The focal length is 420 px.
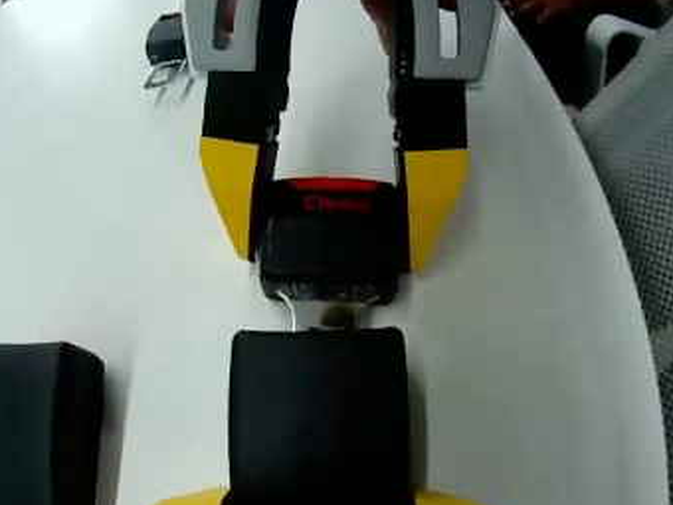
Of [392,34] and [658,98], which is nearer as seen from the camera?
[392,34]

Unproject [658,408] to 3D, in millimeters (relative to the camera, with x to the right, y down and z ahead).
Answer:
(129, 58, 122)

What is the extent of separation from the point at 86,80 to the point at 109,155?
0.328ft

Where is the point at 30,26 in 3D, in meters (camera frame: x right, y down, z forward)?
(-0.335, -0.265, 0.328)

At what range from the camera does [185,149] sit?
191 mm

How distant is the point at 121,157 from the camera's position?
19.1 centimetres

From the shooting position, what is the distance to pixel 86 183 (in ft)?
0.602

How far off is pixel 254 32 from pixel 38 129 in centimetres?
19.1

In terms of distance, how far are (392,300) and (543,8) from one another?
2.243 feet

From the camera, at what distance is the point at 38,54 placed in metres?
0.277

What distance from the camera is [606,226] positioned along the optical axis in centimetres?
16.7

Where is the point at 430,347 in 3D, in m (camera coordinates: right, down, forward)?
(0.033, 0.032, 0.139)

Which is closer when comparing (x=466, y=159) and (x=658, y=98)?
(x=466, y=159)

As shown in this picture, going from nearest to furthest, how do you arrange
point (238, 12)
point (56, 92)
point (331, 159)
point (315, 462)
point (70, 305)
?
point (315, 462), point (238, 12), point (70, 305), point (331, 159), point (56, 92)

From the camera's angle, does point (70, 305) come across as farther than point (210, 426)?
Yes

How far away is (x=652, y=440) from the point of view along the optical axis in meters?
0.116

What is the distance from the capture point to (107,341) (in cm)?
14.0

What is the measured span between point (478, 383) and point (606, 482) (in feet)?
0.211

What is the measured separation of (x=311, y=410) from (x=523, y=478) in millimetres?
77

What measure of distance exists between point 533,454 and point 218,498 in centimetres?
10.1

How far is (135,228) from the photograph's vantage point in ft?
0.548

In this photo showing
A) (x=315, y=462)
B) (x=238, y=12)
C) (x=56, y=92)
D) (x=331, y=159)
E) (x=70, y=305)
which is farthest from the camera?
(x=56, y=92)

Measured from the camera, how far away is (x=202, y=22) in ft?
0.382
